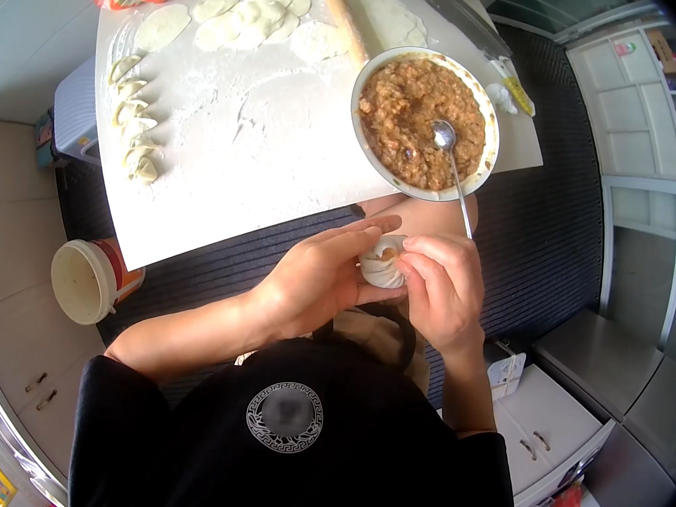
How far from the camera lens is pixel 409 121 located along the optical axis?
344 millimetres

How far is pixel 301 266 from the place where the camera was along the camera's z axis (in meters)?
0.195

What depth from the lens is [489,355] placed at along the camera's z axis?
123.9 cm

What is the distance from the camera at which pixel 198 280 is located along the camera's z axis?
1.058 metres

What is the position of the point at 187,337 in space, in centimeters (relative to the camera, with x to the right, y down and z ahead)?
(-13.0, 7.3, 21.0)

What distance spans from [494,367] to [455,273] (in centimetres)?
109.1

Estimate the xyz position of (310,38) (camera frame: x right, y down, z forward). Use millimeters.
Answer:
(-34, -338, 342)

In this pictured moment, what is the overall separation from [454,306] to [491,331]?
132.0 cm

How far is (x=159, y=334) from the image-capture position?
220 mm

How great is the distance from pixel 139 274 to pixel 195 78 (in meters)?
0.894

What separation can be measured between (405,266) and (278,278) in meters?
0.105

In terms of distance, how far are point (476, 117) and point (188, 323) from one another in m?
0.445

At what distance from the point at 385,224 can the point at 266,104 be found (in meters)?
0.262

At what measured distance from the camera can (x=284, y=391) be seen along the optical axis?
205 millimetres

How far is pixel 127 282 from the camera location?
32.49 inches

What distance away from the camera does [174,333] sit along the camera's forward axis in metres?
0.215

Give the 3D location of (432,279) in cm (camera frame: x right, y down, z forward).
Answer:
(7.2, 1.9, 20.3)

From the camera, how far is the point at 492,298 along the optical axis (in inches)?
48.75
